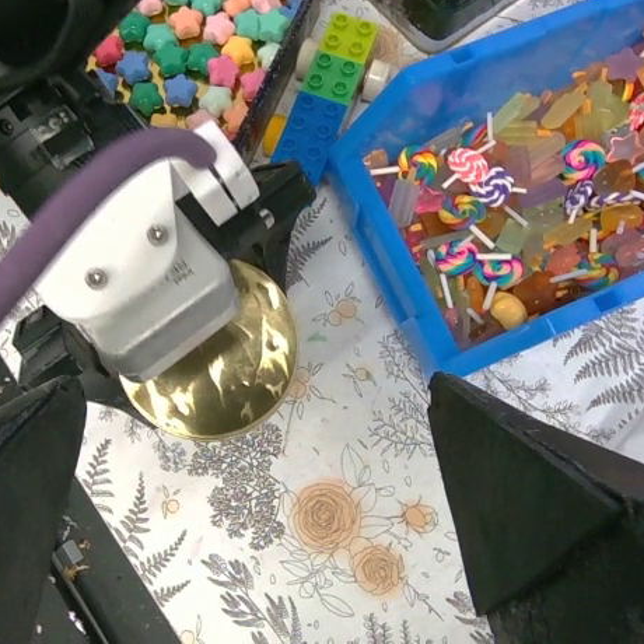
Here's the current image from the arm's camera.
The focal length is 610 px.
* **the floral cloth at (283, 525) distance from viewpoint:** 36 centimeters
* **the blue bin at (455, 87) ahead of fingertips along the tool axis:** 22 centimeters
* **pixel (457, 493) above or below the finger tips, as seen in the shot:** below
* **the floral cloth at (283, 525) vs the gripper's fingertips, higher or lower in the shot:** lower
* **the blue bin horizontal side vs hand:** right
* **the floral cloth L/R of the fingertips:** right
